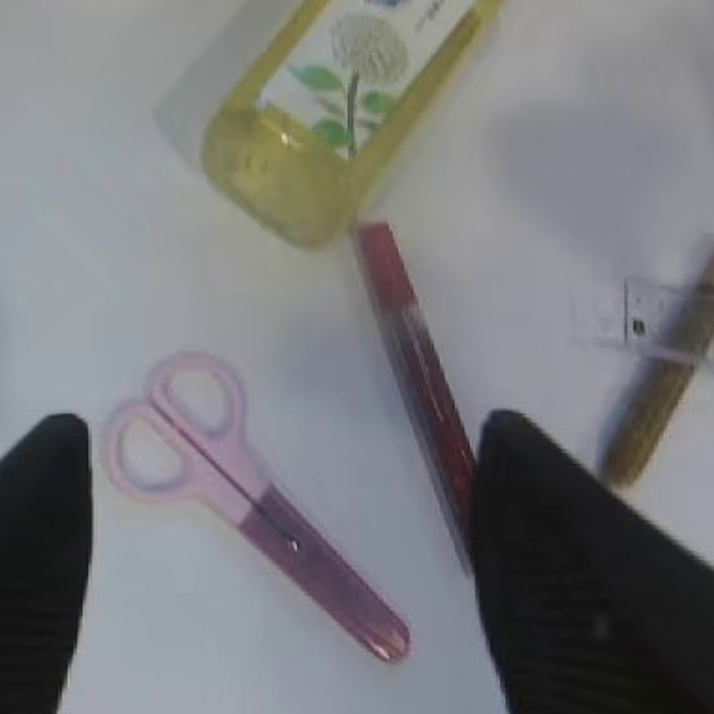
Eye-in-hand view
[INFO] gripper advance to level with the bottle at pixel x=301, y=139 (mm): 189
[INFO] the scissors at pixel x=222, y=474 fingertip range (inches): 8.0
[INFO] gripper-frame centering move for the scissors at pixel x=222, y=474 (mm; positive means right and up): (-19, -118)
